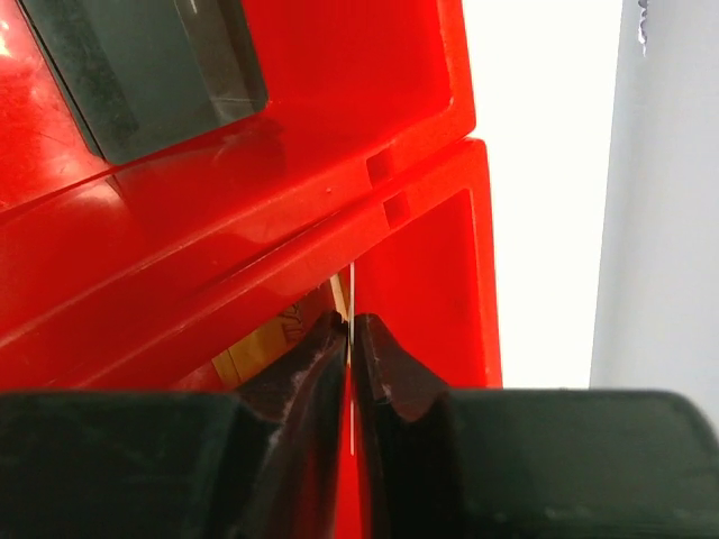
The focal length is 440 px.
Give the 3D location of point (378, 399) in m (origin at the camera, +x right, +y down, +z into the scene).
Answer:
(0.004, 0.023, 0.077)

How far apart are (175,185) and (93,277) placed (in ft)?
0.123

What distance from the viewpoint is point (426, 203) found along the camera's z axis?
0.104 m

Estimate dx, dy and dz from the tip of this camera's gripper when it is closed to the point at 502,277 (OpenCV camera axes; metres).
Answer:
(0.100, -0.011, 0.145)

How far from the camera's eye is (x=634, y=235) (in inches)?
15.38

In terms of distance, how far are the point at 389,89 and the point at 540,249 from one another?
0.243 metres

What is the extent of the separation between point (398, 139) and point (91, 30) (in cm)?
8.5

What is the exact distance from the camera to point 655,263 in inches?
15.16

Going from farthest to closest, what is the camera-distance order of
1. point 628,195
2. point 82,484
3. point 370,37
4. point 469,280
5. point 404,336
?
point 628,195 → point 404,336 → point 469,280 → point 370,37 → point 82,484

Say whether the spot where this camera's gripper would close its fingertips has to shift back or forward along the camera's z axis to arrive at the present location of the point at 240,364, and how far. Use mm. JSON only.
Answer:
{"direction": "forward", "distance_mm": 21}

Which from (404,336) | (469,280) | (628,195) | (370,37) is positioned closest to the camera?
(370,37)

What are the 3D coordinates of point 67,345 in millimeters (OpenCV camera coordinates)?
(-43, 12, 65)

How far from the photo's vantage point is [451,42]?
3.87 inches

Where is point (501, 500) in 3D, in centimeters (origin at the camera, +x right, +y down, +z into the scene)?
(0.9, 1.5, 2.9)

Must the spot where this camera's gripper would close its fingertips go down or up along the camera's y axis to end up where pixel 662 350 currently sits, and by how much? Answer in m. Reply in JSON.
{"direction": "down", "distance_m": 0.062}

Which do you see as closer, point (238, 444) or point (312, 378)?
point (238, 444)

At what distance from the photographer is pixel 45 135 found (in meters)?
0.114

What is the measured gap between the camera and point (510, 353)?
1.087 feet

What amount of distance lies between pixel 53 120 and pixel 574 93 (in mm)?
295

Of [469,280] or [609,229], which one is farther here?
[609,229]

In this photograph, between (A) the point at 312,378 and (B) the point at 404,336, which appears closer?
(A) the point at 312,378

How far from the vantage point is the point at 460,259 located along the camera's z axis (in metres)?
0.128

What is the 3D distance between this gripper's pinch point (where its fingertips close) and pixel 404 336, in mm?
29

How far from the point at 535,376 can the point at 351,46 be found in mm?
337

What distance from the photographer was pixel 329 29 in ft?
0.378

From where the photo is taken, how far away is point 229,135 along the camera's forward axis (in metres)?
0.131

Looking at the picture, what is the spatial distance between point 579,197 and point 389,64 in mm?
278
